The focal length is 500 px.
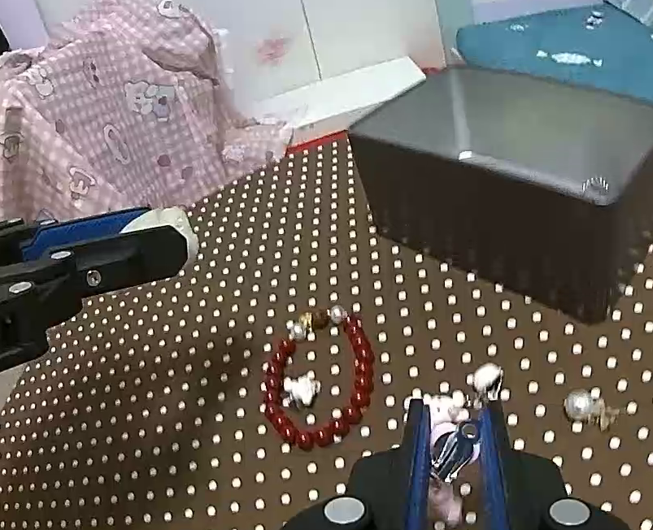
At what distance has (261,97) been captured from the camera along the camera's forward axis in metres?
1.472

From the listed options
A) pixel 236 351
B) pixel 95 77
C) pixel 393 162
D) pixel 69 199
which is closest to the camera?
pixel 393 162

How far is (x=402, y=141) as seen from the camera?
228 millimetres

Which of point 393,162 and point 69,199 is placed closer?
point 393,162

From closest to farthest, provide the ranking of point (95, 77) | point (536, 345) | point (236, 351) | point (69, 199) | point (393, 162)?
point (536, 345) → point (393, 162) → point (236, 351) → point (69, 199) → point (95, 77)

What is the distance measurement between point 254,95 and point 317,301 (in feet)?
4.356

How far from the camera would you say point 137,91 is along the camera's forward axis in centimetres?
97.3

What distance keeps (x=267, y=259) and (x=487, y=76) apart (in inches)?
6.72

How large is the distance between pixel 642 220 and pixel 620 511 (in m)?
0.127

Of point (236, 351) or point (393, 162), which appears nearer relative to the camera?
point (393, 162)

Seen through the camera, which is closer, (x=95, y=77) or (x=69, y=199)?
(x=69, y=199)

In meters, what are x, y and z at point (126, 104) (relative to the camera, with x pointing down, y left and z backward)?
(-0.329, 0.433, -0.956)

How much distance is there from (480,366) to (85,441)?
0.217 meters

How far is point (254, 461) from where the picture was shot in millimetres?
207

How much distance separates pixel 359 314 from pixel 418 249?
51mm

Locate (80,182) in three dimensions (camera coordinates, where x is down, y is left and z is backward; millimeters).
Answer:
(-132, 402, -729)

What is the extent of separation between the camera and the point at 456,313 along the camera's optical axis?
9.11 inches

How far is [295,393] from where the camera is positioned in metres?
0.218

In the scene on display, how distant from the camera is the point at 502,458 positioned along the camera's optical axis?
3.32 inches

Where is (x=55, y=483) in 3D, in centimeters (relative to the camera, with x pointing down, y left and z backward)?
(11.5, 16.0, -23.3)

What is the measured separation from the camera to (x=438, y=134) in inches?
8.81

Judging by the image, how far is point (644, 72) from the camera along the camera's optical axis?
3.019ft

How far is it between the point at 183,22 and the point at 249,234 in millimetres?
943
